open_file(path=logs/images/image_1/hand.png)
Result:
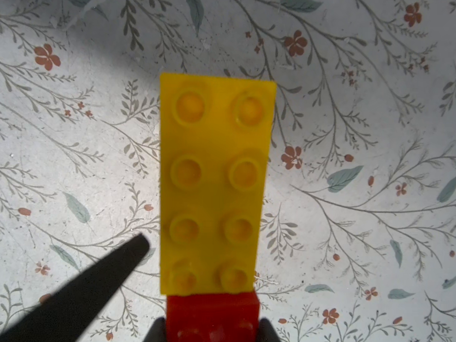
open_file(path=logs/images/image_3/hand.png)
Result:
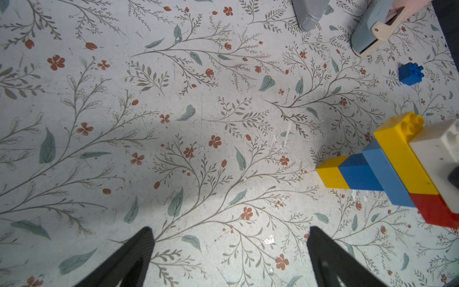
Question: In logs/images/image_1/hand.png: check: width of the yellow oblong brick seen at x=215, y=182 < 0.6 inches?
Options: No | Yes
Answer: No

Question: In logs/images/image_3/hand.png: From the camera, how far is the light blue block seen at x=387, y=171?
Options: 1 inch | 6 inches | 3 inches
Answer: 6 inches

